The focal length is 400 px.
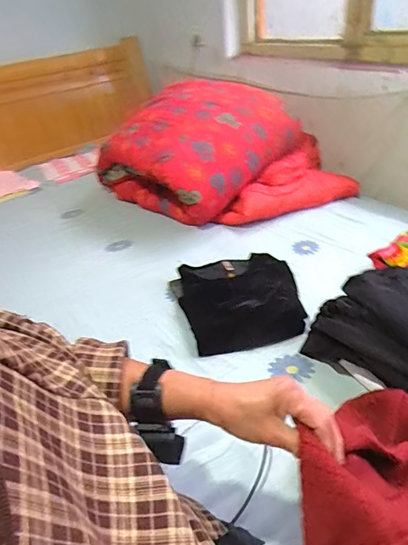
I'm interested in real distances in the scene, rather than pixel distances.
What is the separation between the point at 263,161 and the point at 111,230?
2.071ft

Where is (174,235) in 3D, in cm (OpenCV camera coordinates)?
(-9.7, -12.0, 128.9)

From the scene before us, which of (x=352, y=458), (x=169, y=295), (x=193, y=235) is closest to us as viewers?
(x=352, y=458)

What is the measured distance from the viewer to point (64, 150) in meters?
2.19

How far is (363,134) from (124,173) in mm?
887

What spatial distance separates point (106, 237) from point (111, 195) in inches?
10.29

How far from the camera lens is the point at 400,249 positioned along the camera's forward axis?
1002 mm

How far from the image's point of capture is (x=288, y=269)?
106.1cm

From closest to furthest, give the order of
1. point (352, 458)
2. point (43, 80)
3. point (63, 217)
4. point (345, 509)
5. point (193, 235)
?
point (345, 509), point (352, 458), point (193, 235), point (63, 217), point (43, 80)

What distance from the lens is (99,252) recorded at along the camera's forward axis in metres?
1.35

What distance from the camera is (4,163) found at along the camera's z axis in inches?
81.61

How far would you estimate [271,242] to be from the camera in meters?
1.18

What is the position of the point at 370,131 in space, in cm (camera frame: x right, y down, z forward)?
(59.0, -49.7, 139.5)

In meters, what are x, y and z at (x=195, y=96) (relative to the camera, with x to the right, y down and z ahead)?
(-0.031, -0.639, 1.435)

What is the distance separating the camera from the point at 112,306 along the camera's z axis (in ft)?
3.64

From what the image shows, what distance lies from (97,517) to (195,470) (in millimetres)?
460

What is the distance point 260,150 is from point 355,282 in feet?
2.37

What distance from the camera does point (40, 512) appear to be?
0.594ft

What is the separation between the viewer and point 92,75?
81.35 inches

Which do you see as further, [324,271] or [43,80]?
[43,80]

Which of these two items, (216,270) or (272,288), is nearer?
(272,288)

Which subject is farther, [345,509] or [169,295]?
[169,295]

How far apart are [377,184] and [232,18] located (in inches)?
40.47
